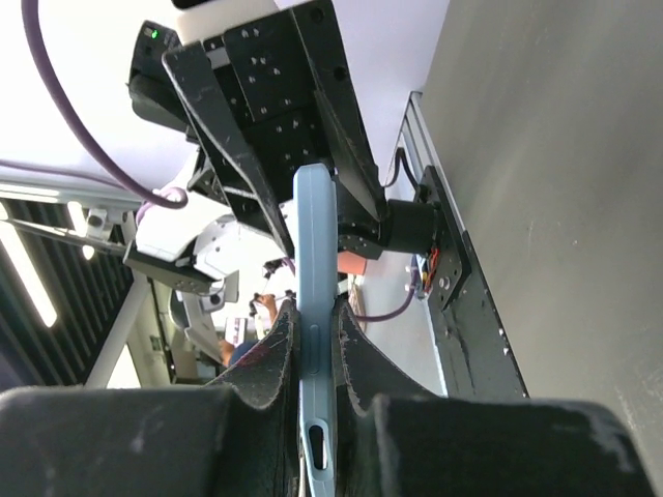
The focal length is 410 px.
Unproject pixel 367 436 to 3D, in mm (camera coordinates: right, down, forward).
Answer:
(3, 18, 39)

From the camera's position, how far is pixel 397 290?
0.654m

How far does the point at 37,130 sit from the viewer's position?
704 millimetres

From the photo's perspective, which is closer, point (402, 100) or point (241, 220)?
point (241, 220)

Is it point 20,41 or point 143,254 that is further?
point 20,41

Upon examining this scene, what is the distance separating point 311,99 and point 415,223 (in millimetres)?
258

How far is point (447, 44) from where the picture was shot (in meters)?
0.533

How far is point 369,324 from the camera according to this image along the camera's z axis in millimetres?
821

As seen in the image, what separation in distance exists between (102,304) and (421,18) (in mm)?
4347

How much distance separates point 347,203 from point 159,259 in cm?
26.0

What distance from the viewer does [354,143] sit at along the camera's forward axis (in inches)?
7.73

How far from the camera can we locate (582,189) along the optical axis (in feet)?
0.826

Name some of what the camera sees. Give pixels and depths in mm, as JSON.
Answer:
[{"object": "case", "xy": [314, 238], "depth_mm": 123}]

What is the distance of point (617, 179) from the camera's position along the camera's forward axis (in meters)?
0.225

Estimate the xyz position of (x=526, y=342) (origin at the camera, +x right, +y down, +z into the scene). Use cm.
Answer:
(14.3, 6.6, 29.6)

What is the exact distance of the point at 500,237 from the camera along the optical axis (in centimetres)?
34.8

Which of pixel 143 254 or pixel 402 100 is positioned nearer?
pixel 143 254

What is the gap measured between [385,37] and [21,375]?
12.863ft
